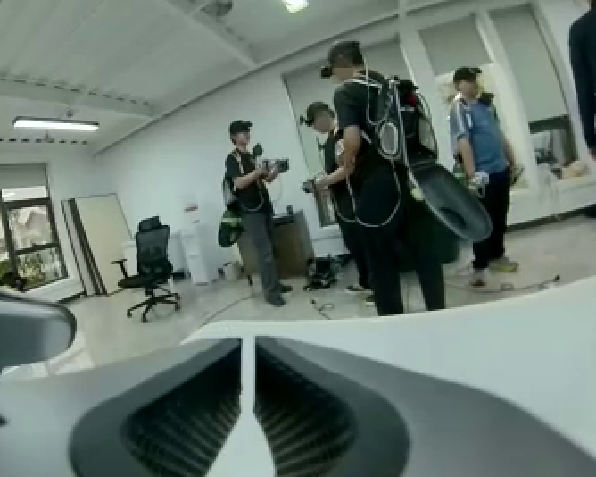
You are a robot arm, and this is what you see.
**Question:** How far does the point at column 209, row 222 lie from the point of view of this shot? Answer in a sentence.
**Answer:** The point at column 209, row 222 is at a depth of 3.82 m.

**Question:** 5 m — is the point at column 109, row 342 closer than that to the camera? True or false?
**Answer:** True

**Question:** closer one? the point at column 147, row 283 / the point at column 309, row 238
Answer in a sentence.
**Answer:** When the point at column 147, row 283 and the point at column 309, row 238 are compared by distance to the camera, the closer is the point at column 147, row 283.

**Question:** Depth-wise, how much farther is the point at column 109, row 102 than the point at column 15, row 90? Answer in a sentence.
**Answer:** The camera's distance to the point at column 109, row 102 is greater than its distance to the point at column 15, row 90 by 1.17 m.

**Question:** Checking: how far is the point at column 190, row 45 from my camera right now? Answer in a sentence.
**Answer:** The estimated depth of the point at column 190, row 45 from the camera is 2.35 m.

